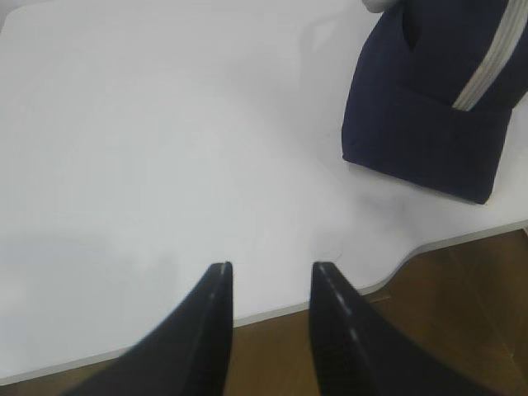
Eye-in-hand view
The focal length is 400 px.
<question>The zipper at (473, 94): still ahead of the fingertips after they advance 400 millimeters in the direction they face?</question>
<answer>Nope</answer>
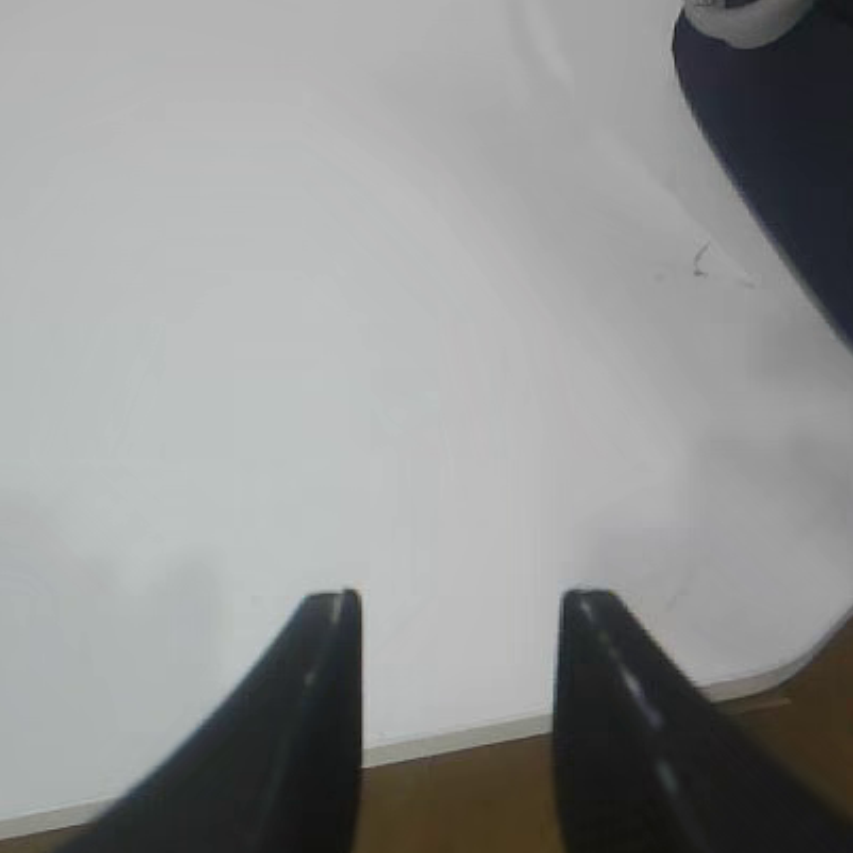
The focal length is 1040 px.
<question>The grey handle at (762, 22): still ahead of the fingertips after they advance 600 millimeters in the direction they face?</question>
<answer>Nope</answer>
